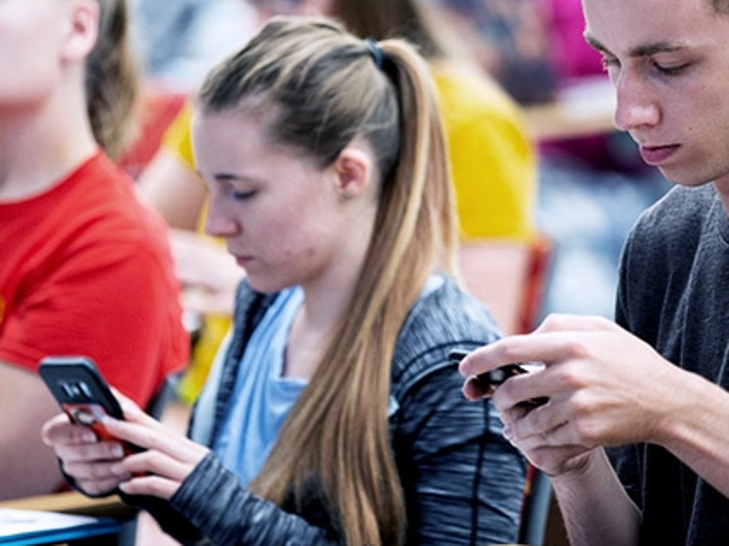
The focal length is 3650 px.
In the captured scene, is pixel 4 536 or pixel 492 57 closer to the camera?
pixel 4 536

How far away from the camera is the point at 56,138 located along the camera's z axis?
4626 mm

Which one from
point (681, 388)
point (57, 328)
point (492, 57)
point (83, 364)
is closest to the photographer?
point (681, 388)

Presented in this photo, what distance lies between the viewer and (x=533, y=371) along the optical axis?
2.80 meters

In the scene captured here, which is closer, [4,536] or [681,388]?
[681,388]

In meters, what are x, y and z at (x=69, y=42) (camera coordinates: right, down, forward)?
(-0.38, -0.30, 4.74)

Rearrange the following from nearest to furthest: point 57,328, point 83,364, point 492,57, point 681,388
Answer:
point 681,388, point 83,364, point 57,328, point 492,57

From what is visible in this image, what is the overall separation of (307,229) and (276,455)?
0.26 metres

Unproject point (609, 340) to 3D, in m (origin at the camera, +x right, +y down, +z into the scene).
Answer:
(0.19, 0.05, 2.77)

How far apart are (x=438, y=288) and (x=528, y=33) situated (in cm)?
485

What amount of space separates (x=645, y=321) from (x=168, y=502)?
0.55 metres

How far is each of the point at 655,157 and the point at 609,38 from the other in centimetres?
10

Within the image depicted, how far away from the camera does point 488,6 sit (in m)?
8.61

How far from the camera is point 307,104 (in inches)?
155

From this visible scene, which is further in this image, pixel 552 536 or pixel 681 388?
pixel 552 536

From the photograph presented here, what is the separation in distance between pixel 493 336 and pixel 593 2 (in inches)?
32.9

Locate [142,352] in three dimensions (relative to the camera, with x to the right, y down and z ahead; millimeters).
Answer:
(-260, 93, 4278)

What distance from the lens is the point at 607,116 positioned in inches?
342

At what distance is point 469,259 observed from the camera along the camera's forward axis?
16.4ft

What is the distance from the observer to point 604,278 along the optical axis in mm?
7767

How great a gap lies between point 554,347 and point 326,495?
37.9 inches

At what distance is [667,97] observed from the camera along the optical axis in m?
2.93

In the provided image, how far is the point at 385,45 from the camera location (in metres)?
4.18
